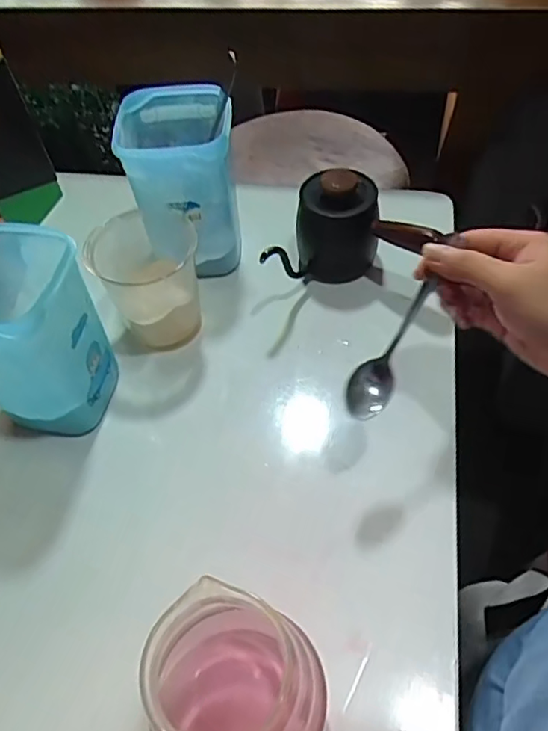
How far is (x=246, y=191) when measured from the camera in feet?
2.154

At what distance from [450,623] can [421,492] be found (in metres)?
0.093

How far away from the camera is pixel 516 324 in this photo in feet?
1.168

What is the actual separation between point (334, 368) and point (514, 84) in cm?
37.6

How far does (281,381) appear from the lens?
51.5 centimetres

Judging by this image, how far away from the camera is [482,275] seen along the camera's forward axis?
1.191ft

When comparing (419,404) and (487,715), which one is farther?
(419,404)

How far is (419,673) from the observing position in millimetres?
379

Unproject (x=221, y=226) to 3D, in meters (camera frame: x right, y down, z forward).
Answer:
(-0.049, -0.130, 0.547)

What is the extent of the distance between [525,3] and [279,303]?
13.45 inches

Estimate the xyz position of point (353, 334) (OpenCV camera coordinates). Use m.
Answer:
(0.073, -0.029, 0.539)

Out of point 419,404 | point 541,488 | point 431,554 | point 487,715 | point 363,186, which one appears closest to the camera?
point 487,715

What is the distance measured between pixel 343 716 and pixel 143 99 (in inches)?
20.05

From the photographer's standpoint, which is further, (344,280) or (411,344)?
(344,280)

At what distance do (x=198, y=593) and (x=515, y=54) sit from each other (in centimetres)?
57.4

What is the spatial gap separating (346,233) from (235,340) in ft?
0.466

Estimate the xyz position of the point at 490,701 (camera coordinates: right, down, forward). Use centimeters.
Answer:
(13.5, 20.9, 36.4)

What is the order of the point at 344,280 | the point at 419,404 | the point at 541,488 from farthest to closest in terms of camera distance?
the point at 541,488 → the point at 344,280 → the point at 419,404

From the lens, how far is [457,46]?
1.898 feet

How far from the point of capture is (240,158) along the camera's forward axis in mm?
1028

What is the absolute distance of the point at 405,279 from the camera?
0.570 m

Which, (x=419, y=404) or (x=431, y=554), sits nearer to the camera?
(x=431, y=554)

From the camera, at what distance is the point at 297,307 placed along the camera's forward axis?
560 millimetres
